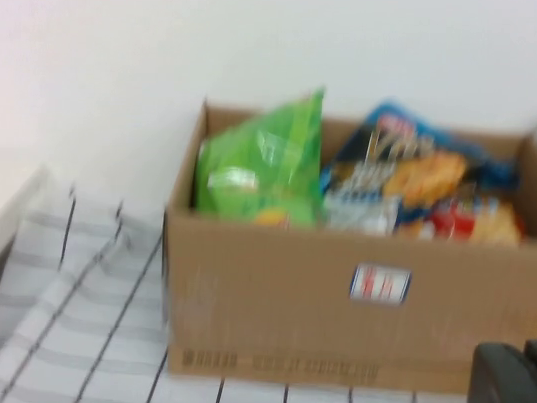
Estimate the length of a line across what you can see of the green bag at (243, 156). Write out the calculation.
Actual size ≈ 10.5 cm
Edges: (199, 156), (319, 158)
Size in pixels = √((319 - 199)² + (158 - 156)²) = 120 px
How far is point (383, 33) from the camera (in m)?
0.538
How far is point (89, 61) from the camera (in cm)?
54.2
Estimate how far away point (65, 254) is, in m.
0.496
